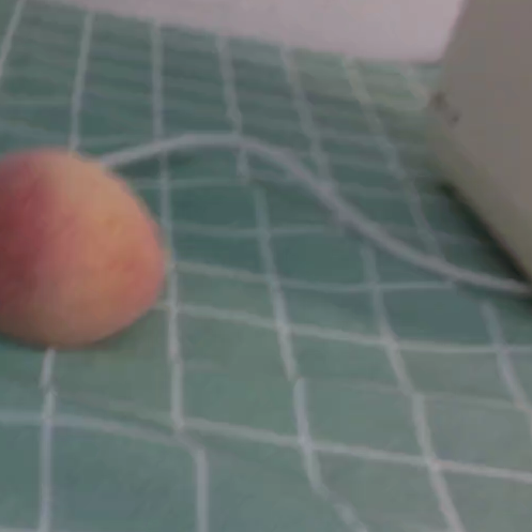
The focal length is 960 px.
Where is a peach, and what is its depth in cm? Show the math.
Pixel: (58, 256)
Edge pixels: (59, 150), (59, 346)
Size in pixels = 346 - 150 = 196 px
Actual size ≈ 6.8 cm
Distance from the camera = focal length · actual size / size in pixels = 960 · 6.8 / 196 = 33.3 cm
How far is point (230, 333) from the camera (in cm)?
38.6
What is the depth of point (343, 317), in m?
0.414
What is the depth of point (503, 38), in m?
0.475
